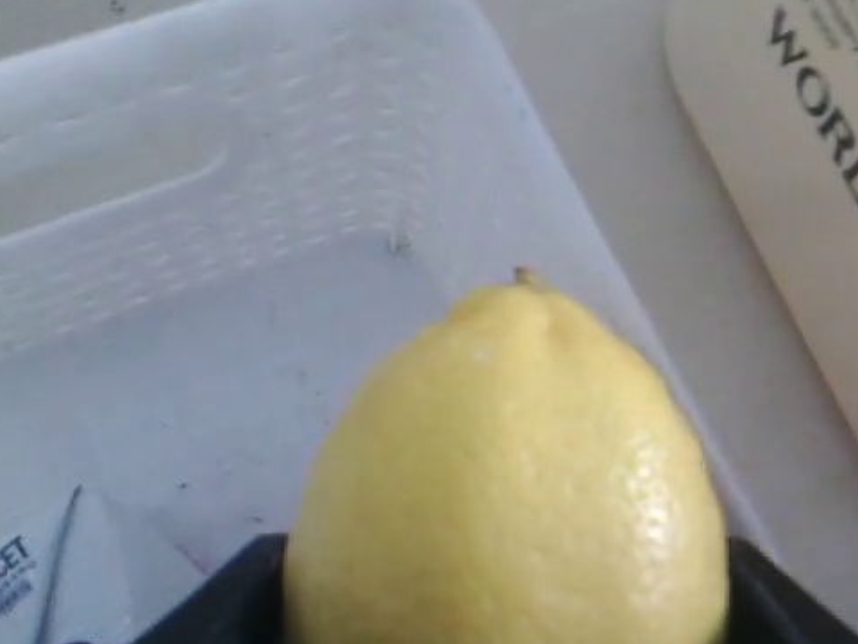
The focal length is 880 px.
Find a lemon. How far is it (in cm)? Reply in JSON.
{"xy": [508, 593], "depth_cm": 8.5}
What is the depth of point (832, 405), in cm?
22.9
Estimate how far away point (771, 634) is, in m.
0.092
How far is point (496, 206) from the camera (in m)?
0.161
